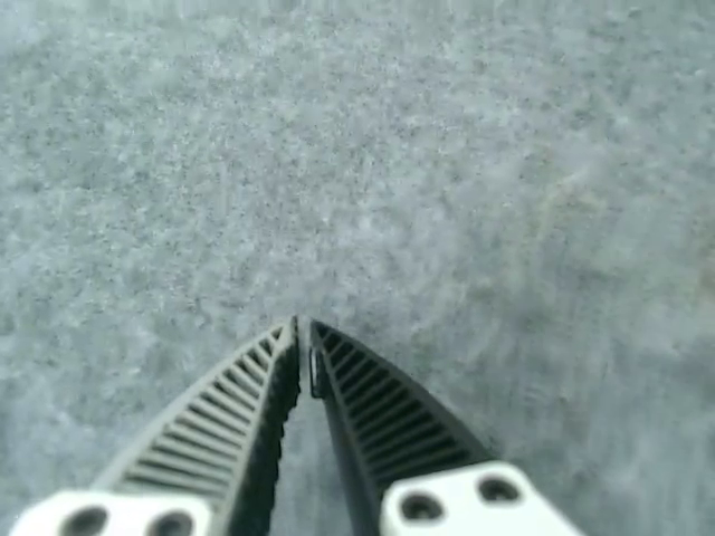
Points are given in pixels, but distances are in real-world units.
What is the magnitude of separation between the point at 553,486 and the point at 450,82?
143 millimetres

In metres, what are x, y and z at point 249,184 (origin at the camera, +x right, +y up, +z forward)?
(-0.036, 0.029, 0.170)

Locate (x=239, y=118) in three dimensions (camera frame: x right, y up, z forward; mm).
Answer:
(-41, 54, 180)

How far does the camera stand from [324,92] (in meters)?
0.187

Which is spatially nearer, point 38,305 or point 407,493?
point 407,493

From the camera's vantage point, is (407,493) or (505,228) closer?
(407,493)

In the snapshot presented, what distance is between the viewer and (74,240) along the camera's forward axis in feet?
0.519

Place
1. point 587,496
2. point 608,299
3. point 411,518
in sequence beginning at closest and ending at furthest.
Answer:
point 411,518
point 587,496
point 608,299

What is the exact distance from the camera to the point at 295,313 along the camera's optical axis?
15.4cm

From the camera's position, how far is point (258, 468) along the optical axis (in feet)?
0.288

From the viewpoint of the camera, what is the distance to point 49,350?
14.5cm

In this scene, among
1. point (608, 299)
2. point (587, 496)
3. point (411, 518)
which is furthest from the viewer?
point (608, 299)

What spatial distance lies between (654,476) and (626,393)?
2.3cm

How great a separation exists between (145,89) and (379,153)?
0.087 meters

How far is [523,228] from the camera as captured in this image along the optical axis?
17.1cm

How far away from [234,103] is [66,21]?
75mm

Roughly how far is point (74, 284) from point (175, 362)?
0.041m

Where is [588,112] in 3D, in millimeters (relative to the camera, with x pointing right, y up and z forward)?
(88, 60, 192)

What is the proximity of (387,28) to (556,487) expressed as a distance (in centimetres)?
17.3

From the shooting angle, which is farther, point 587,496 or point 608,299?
point 608,299

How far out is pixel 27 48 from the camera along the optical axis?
0.185 m

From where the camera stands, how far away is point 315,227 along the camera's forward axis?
6.52 inches

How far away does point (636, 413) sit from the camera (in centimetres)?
15.0
